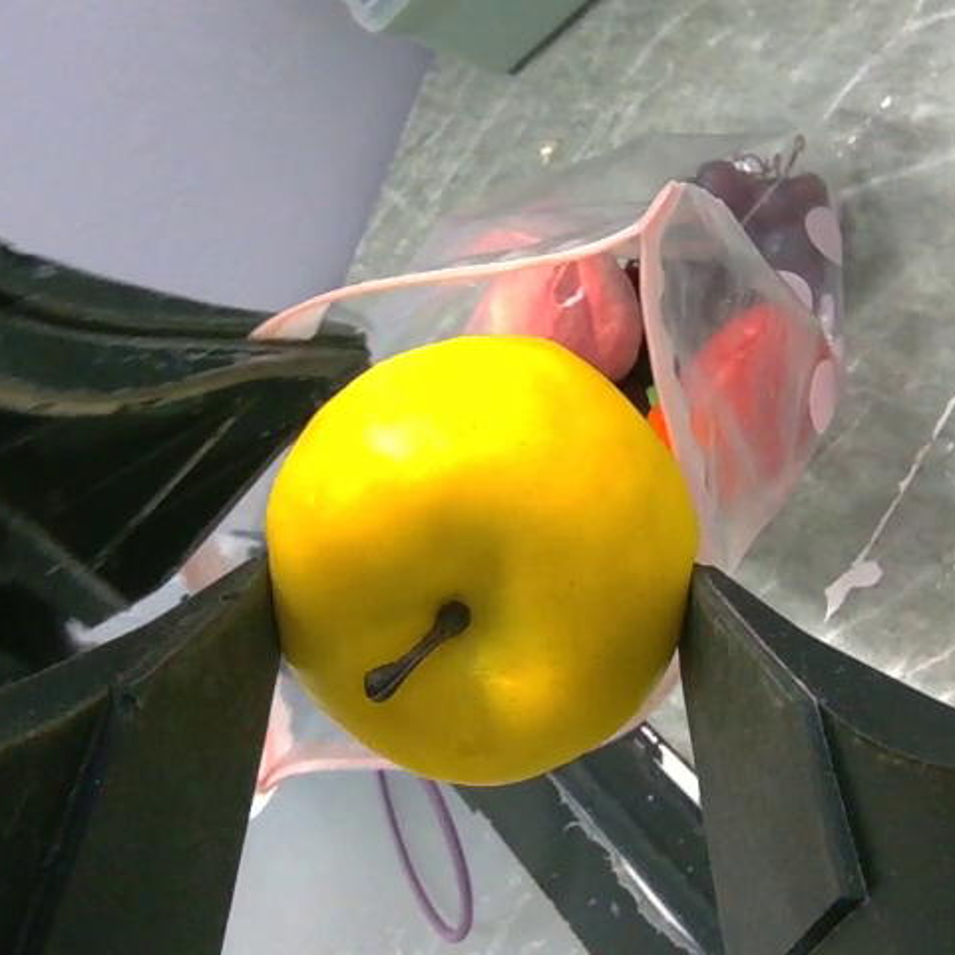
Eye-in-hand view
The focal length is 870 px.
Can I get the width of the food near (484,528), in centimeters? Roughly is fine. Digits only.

7

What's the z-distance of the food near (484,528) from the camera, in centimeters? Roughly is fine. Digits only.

13

